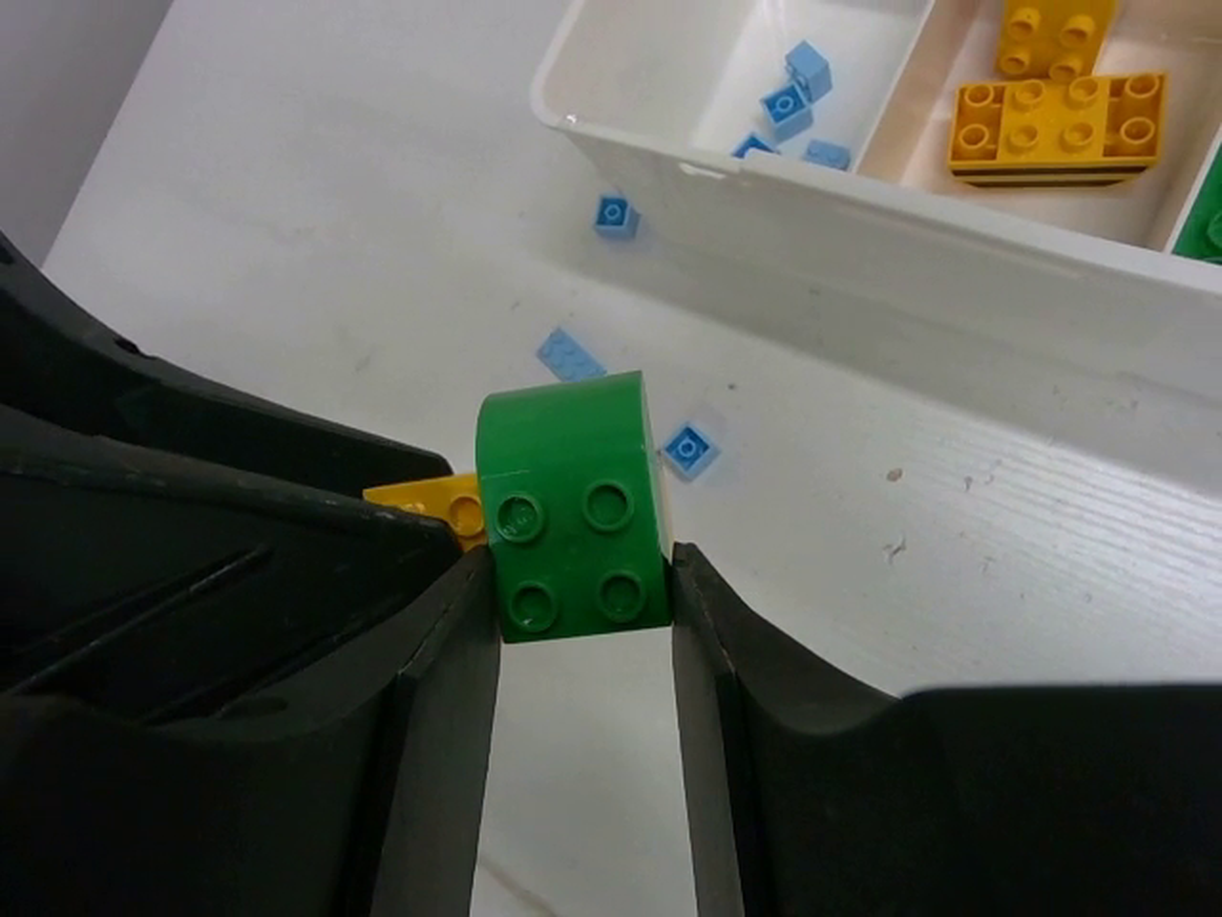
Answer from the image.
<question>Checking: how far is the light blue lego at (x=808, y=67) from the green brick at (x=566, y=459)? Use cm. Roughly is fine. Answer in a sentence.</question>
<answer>The light blue lego at (x=808, y=67) and the green brick at (x=566, y=459) are 24 cm apart.</answer>
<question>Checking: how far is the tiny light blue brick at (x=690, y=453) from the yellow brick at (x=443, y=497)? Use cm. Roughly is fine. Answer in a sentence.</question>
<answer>The tiny light blue brick at (x=690, y=453) and the yellow brick at (x=443, y=497) are 15 cm apart.</answer>
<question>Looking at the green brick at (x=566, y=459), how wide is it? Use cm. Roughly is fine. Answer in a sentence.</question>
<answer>The real width of the green brick at (x=566, y=459) is roughly 3 cm.</answer>
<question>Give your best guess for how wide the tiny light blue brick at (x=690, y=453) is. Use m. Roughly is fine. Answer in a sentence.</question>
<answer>The width of the tiny light blue brick at (x=690, y=453) is 0.02 m.</answer>
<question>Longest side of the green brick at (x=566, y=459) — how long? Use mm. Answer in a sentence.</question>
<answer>The estimate for the length of the green brick at (x=566, y=459) is 46 mm.</answer>
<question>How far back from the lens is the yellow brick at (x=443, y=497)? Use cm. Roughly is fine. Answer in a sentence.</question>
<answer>The yellow brick at (x=443, y=497) is at a depth of 16 cm.</answer>
